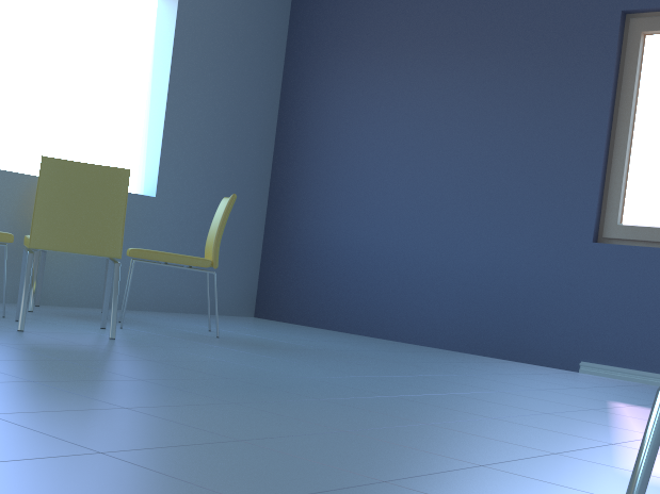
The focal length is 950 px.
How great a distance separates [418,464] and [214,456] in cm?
43

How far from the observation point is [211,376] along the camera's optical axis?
3055 mm

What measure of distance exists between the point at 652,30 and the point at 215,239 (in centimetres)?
257

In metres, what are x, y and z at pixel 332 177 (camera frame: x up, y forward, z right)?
(0.46, 6.33, 0.02)

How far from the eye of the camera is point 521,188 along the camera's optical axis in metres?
5.39

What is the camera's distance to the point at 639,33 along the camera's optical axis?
5076mm

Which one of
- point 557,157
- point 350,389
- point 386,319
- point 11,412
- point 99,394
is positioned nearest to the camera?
point 11,412

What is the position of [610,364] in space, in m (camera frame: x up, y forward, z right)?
(-0.63, 4.94, 1.49)

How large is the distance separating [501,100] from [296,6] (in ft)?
6.13

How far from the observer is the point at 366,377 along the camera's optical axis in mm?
3559

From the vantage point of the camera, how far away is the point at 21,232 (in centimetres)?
528

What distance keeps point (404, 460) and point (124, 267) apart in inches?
161

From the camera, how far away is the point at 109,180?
3.88 m

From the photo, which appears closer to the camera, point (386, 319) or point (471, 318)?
point (471, 318)

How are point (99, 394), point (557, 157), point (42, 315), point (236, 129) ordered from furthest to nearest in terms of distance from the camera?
point (236, 129)
point (557, 157)
point (42, 315)
point (99, 394)

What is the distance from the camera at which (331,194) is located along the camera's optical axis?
6322 millimetres

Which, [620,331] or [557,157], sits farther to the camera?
[557,157]

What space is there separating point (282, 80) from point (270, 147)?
1.58ft

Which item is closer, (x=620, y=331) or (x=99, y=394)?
(x=99, y=394)

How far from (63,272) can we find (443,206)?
7.39 feet

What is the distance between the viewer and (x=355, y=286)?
6.11 m

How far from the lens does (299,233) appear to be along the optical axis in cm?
647

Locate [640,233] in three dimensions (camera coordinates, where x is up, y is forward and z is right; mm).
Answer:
(72, 4951, 1648)
